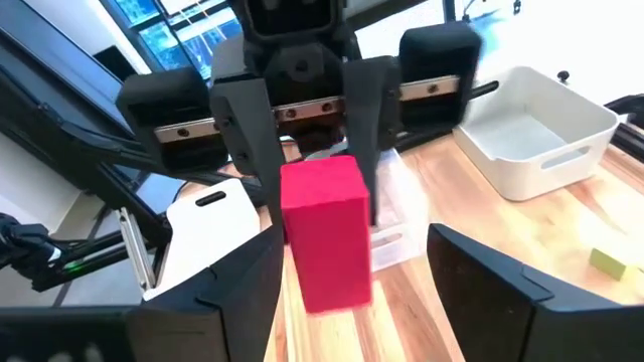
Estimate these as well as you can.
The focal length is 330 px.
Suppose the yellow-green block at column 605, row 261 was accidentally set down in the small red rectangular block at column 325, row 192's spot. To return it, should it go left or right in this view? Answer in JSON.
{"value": "right"}
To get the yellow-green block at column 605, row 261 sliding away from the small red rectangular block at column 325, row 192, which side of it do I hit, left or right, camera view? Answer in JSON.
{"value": "left"}
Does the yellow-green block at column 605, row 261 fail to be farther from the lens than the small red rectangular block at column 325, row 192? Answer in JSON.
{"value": "no"}
